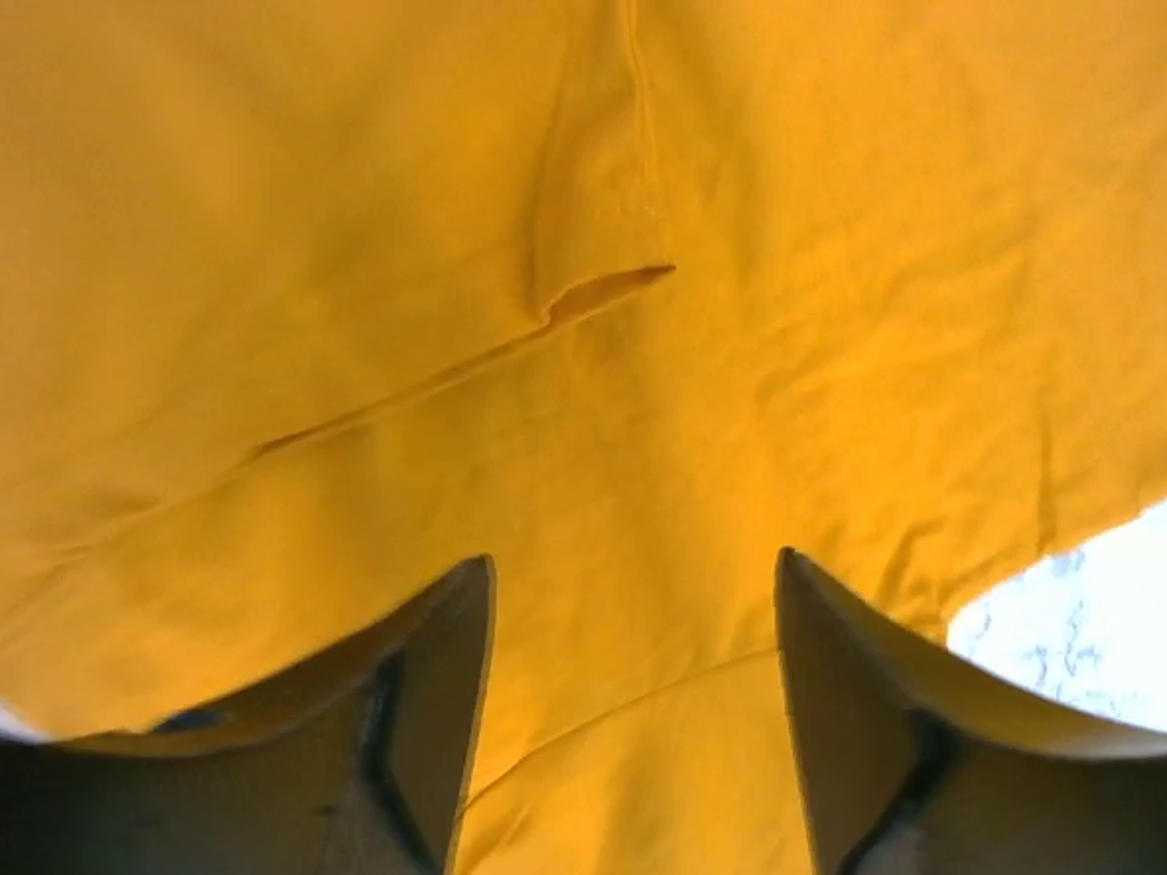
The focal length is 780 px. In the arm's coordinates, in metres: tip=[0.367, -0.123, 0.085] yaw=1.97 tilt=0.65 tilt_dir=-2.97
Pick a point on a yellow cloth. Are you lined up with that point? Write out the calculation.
Yellow cloth: pixel (310, 237)
Where the gripper would land, going straight down: (594, 487)
Gap right in the image ~ -0.064 m
Gap up in the image ~ 0.065 m
Image right, in the arm's axes = (cos(yaw), sin(yaw)) = (cos(1.97), sin(1.97)) = (-0.389, 0.921)
Image up, in the arm's axes = (-sin(yaw), cos(yaw)) = (-0.921, -0.389)
Move = gap right * image right + gap up * image up = -0.064 * (-0.389, 0.921) + 0.065 * (-0.921, -0.389) = (-0.035, -0.084) m
Target = tip + move = (0.367, -0.123) + (-0.035, -0.084) = (0.332, -0.207) m
Distance to move = sqrt((-0.035)**2 + (-0.084)**2) = 0.091 m
Lined up (within 0.02 m)? 0.091 >= 0.02, so no
